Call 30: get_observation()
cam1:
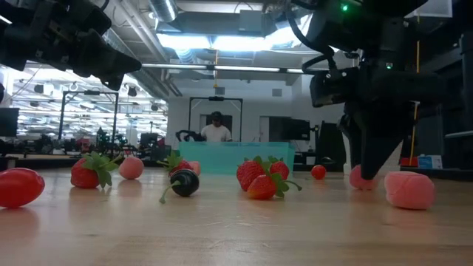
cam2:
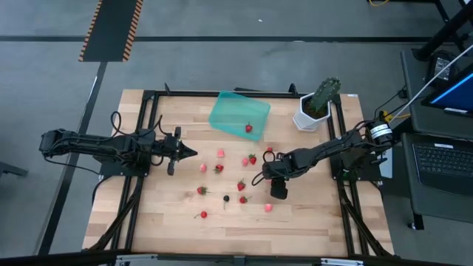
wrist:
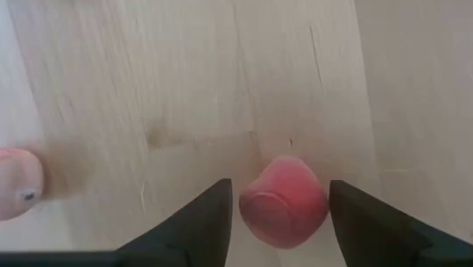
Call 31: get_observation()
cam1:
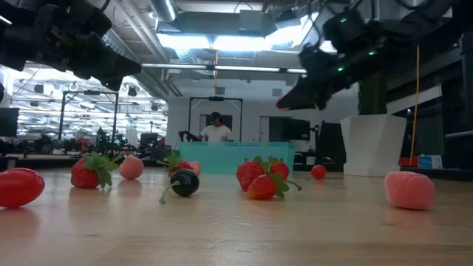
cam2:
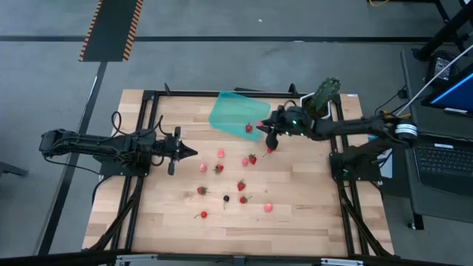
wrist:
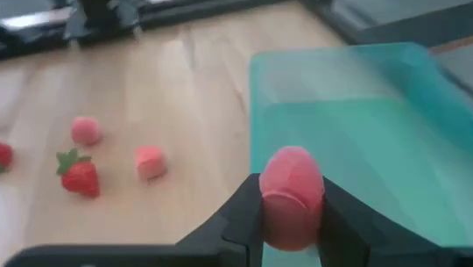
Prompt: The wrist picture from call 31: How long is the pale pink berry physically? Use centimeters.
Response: 3.6 cm

